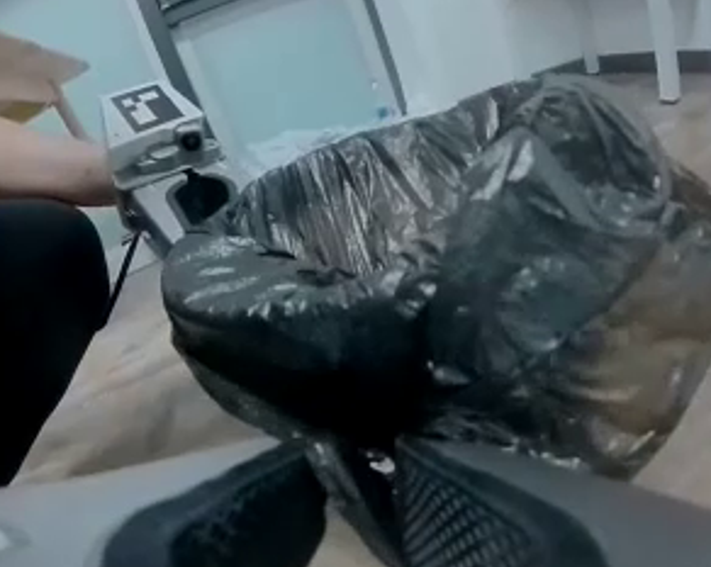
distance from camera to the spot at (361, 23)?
approximately 1.50 m

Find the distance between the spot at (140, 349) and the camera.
approximately 0.73 m

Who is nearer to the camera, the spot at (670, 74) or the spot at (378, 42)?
the spot at (670, 74)

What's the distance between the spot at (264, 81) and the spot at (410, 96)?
approximately 0.69 m

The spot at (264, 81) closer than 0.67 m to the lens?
no

